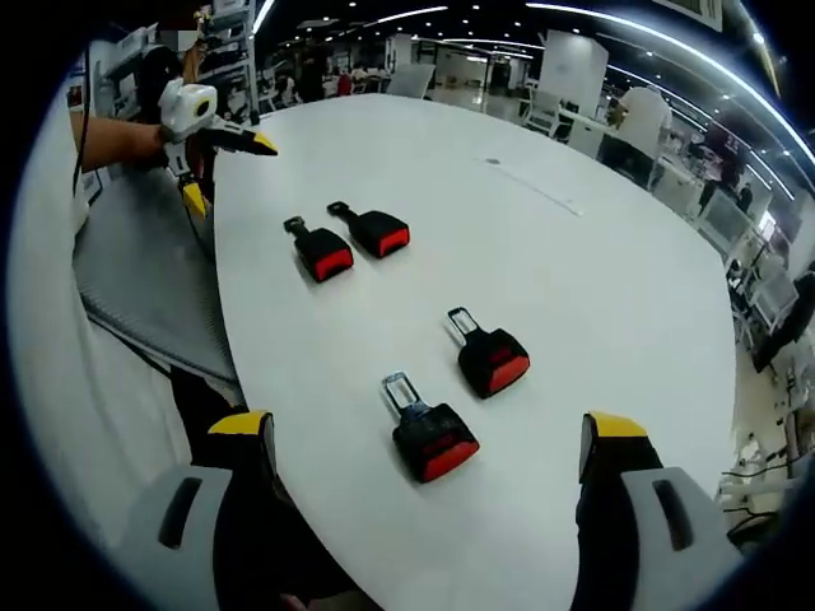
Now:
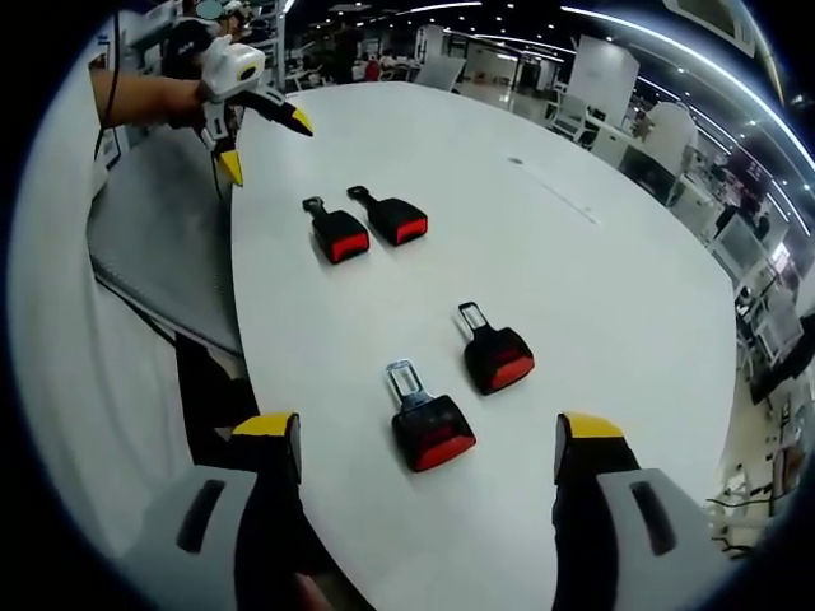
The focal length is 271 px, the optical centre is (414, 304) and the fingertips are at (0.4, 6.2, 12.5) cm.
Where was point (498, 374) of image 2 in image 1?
[494, 377]
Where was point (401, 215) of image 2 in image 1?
[382, 227]
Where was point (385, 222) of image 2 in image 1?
[367, 235]
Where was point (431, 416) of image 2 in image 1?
[431, 426]
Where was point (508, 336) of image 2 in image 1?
[501, 338]
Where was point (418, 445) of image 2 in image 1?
[421, 456]
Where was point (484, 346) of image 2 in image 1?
[477, 350]
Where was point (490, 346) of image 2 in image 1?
[484, 350]
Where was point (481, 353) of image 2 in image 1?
[476, 357]
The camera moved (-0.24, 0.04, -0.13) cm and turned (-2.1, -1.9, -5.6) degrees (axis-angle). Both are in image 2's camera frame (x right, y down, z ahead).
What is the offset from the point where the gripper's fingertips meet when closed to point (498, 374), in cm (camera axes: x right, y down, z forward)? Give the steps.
Match in image 1: (494, 377)
Lens distortion: small
Corrected for the turn = (494, 377) rotated by (2.1, 1.9, 5.6) degrees = (496, 375)
Parallax in x = 496 - 498 = -2 px, too small to triangulate
Depth ~ 20.7 cm
Right of the camera ~ 6.8 cm
Down from the camera ~ 5.7 cm
Offset = (right, down, depth) - fingertips = (6.8, 5.7, 20.7) - (0.4, 6.2, 12.5) = (6.4, -0.5, 8.2) cm
Between the fingers? no
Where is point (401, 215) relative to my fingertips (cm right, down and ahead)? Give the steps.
Match in image 1: (382, 227)
Lens distortion: small
Corrected for the turn = (382, 227) rotated by (2.1, 1.9, 5.6) degrees = (399, 214)
Parallax in x = 399 - 401 = -2 px, too small to triangulate
Depth ~ 31.6 cm
Right of the camera ~ -1.6 cm
Down from the camera ~ -10.8 cm
Offset = (right, down, depth) - fingertips = (-1.6, -10.8, 31.6) - (0.4, 6.2, 12.5) = (-2.0, -17.0, 19.1) cm
Between the fingers? no
